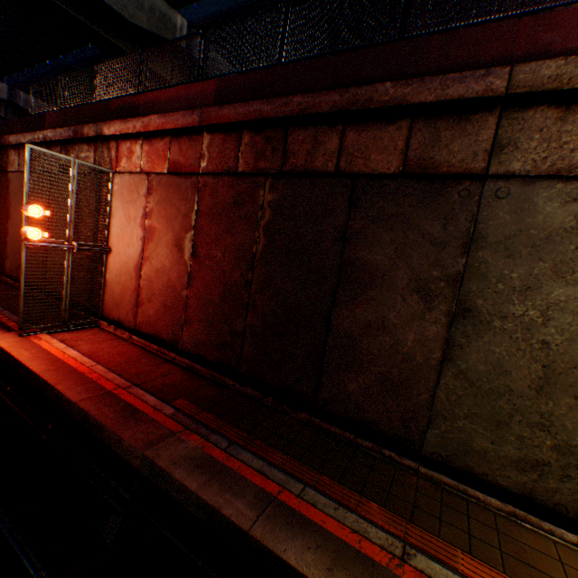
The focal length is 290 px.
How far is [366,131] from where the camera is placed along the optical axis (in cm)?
516

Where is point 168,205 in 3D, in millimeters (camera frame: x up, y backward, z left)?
(2271, -7855, 3277)

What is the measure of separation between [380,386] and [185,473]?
3.43 metres

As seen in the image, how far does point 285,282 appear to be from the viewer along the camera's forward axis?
20.1ft

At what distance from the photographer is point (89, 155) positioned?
962 centimetres

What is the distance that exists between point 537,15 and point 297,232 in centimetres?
472

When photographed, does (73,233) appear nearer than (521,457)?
No

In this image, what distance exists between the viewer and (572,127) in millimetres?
3842

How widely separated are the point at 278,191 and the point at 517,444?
595 centimetres

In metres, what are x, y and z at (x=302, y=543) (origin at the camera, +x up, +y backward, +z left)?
(-2.96, -3.36, -0.15)

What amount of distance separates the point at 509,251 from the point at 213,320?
6045 millimetres

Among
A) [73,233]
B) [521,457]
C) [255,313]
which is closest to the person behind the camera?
[521,457]

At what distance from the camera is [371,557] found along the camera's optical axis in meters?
3.32

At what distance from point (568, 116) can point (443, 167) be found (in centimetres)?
151

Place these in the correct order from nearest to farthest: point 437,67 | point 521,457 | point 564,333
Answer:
point 564,333, point 521,457, point 437,67

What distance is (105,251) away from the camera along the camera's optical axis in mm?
9141

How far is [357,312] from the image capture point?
17.8 ft

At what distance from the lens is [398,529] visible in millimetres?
3711

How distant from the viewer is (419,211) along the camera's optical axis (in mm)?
4812

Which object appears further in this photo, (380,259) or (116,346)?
(116,346)

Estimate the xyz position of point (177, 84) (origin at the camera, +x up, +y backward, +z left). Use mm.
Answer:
(5524, -7805, 3012)

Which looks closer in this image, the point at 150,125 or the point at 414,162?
the point at 414,162

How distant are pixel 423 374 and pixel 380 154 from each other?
12.6 ft
